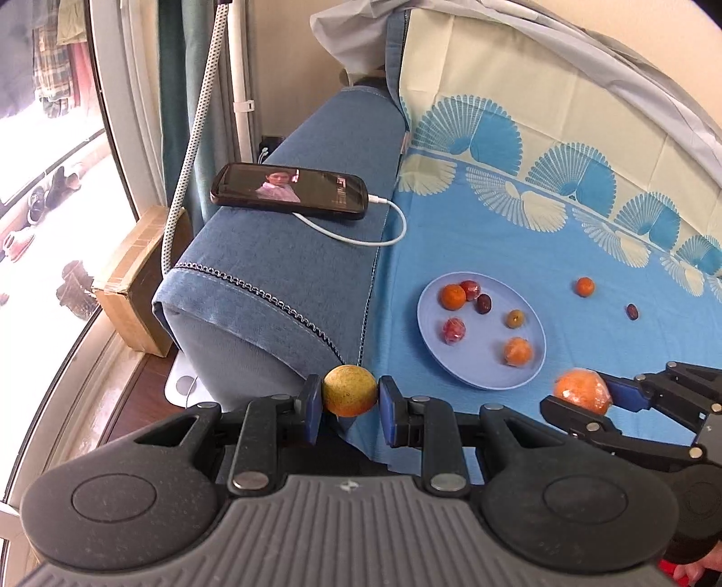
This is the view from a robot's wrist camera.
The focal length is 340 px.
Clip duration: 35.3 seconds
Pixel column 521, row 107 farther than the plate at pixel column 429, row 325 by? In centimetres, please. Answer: 15.1 cm
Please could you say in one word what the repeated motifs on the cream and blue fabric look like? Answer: Fans
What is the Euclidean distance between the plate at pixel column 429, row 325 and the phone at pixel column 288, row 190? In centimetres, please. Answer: 25.7 cm
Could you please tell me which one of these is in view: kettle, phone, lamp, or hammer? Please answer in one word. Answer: Phone
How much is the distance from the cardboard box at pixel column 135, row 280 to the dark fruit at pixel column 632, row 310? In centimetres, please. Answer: 118.2 cm
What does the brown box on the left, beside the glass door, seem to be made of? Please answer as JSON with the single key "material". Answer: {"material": "cardboard"}
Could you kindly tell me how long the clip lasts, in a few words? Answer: 35.3 seconds
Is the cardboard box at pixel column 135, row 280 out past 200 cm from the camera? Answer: no
